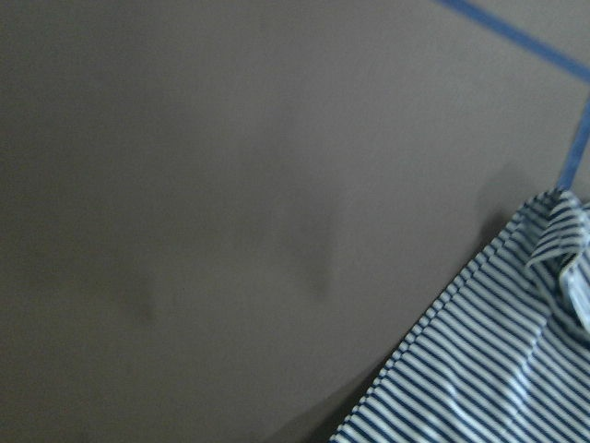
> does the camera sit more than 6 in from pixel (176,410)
Yes
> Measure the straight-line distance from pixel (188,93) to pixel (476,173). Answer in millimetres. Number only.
178
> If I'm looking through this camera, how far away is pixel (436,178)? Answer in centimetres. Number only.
26.1
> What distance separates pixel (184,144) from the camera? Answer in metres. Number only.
0.236
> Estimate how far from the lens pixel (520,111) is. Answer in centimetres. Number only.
27.2
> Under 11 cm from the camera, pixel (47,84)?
No
